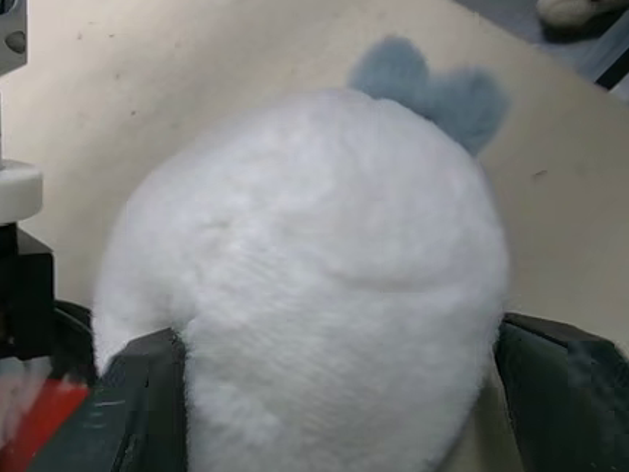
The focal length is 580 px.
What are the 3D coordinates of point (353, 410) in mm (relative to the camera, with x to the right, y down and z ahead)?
(6, 26, 84)

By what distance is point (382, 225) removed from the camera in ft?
0.278

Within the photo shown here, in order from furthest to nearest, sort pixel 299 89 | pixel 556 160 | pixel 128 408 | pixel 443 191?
1. pixel 299 89
2. pixel 556 160
3. pixel 443 191
4. pixel 128 408

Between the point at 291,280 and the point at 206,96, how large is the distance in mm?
134

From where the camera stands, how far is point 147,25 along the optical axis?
9.07 inches

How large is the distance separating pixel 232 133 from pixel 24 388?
0.101m

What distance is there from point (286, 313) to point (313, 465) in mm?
25

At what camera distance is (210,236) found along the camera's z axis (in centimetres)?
8.7

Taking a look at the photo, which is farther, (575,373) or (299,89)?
(299,89)

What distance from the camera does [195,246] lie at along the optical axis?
8.8 cm

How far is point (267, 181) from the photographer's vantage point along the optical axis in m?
0.087

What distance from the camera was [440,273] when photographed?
0.086m

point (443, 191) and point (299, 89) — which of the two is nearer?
point (443, 191)

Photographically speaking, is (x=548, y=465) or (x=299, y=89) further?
(x=299, y=89)

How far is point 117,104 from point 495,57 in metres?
0.139

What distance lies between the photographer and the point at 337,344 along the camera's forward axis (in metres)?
0.082

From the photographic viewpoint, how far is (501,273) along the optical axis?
9.3 centimetres

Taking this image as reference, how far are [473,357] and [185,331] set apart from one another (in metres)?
0.046

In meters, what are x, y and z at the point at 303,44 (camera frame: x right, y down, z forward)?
(-0.003, -0.063, 0.191)

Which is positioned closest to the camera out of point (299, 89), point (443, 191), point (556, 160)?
point (443, 191)

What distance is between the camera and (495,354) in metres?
0.101

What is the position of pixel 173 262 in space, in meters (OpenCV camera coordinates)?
(-0.022, 0.004, 0.090)

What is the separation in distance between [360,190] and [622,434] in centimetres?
4.6
